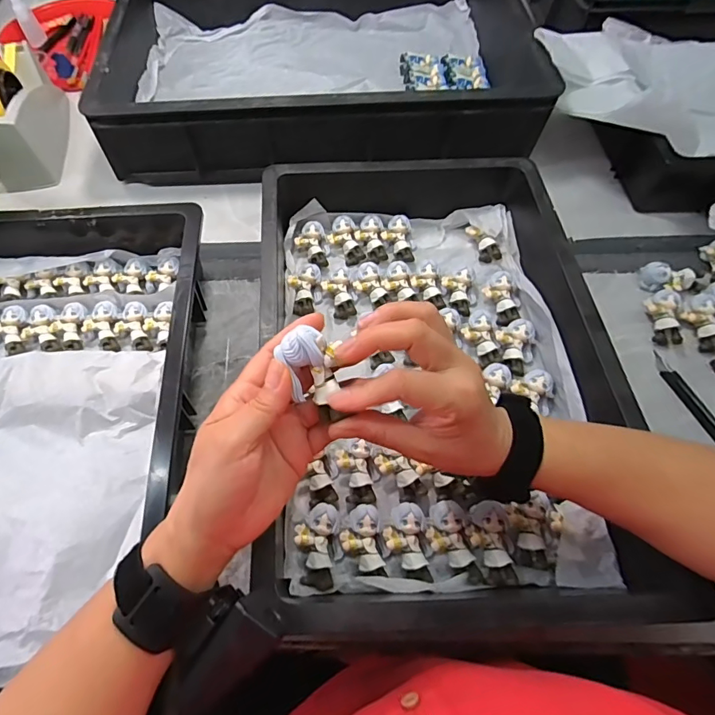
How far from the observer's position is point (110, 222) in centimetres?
50.8

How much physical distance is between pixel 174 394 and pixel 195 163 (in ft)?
1.165

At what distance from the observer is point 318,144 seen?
566mm

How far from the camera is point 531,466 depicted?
315mm

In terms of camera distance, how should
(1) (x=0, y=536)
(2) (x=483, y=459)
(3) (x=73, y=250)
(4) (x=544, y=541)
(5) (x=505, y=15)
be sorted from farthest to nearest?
(5) (x=505, y=15) > (3) (x=73, y=250) > (4) (x=544, y=541) > (1) (x=0, y=536) > (2) (x=483, y=459)

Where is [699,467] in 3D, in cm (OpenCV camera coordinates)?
(20.7, 6.6, 30.4)

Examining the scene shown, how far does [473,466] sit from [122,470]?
29.5cm

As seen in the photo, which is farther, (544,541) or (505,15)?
(505,15)

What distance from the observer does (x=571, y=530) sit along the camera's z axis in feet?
1.319

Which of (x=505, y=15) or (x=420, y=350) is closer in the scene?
(x=420, y=350)

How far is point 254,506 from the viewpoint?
0.261 m

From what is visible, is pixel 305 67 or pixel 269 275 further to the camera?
pixel 305 67

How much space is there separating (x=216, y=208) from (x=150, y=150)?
0.356ft

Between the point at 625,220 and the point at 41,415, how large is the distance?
0.713 metres

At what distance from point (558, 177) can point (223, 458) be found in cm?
61.4

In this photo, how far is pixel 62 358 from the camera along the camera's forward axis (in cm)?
41.4

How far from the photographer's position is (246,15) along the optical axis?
698 millimetres

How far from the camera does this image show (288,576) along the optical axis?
0.371 metres

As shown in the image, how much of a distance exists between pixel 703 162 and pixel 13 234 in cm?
78.8

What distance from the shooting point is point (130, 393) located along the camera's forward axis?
41.1 centimetres

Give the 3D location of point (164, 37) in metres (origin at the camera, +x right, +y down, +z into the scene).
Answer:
(-0.333, -0.551, 0.690)

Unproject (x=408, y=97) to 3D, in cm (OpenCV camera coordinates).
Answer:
(5.8, -31.0, 51.5)

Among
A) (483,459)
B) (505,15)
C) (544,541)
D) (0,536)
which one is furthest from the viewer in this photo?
(505,15)
